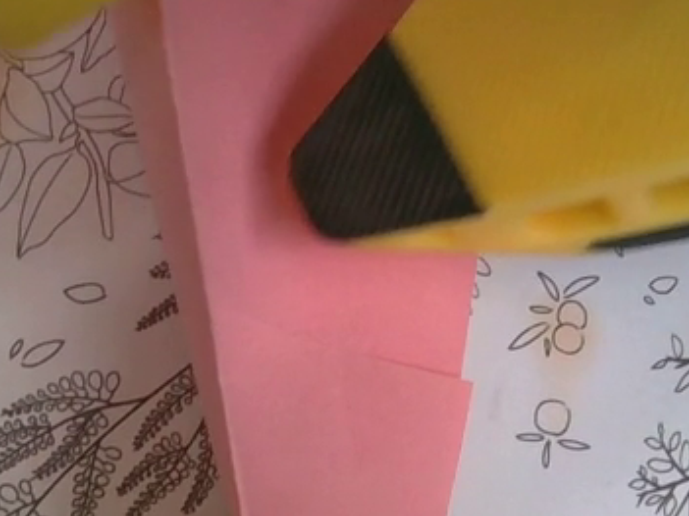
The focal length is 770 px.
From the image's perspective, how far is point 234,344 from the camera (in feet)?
0.351

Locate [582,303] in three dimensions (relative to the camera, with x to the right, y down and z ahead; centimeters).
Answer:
(3.7, 0.7, 12.5)

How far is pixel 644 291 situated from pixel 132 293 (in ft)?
0.267

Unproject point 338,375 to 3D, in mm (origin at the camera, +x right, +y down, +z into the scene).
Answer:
(-1, 17, 110)

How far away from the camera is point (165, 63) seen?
11.5 cm

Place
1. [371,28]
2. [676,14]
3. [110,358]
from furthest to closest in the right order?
[371,28]
[110,358]
[676,14]

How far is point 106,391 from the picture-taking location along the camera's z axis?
10.0 centimetres

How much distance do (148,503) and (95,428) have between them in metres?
0.012

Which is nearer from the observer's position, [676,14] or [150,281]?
[676,14]

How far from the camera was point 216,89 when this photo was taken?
4.57 inches

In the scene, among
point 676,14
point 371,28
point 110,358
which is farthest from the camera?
point 371,28

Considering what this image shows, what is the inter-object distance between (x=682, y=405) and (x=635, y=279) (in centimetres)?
2.1

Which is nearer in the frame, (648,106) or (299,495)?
(648,106)

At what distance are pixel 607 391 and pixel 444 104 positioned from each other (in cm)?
5.5

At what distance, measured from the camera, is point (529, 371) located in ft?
0.390

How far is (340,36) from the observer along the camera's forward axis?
4.91 inches

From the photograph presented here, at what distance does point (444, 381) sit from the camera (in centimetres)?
11.4

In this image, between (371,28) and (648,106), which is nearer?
(648,106)

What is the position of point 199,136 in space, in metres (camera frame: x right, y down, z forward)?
(-0.022, -0.018, 0.113)

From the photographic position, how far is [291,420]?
0.347 feet

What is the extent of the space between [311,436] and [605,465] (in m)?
0.046

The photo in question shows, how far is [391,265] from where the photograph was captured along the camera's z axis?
0.117 meters

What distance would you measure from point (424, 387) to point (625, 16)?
5.5 cm
